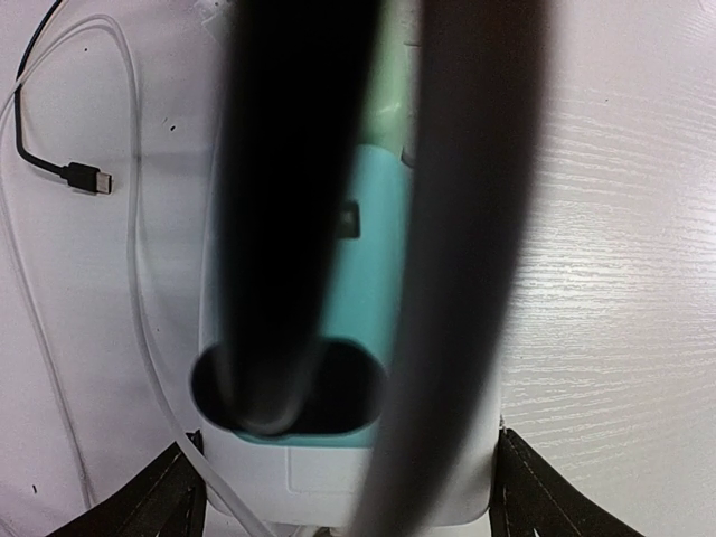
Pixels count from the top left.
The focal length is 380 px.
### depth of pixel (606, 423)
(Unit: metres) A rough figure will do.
0.11 metres.

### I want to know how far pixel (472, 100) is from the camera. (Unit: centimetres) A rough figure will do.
12 centimetres.

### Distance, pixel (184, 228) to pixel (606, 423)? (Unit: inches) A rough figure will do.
7 inches.

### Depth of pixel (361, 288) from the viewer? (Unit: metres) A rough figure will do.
0.09 metres.

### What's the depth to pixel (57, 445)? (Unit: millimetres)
118 millimetres.

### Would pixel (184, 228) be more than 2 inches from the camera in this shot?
Yes.

